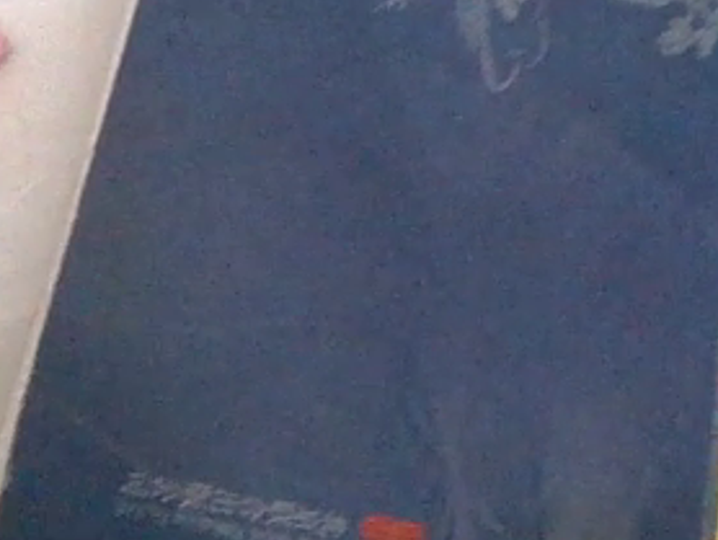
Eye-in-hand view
camera-to-point (280,492) distance: 102 mm
point (548,158) observed depth: 119 mm
range to point (120,466): 97 mm
estimated depth of point (572,73): 123 mm
point (486,151) depth (from camera): 116 mm
point (166,125) depth from viewpoint: 104 mm
point (628,171) z-depth: 123 mm
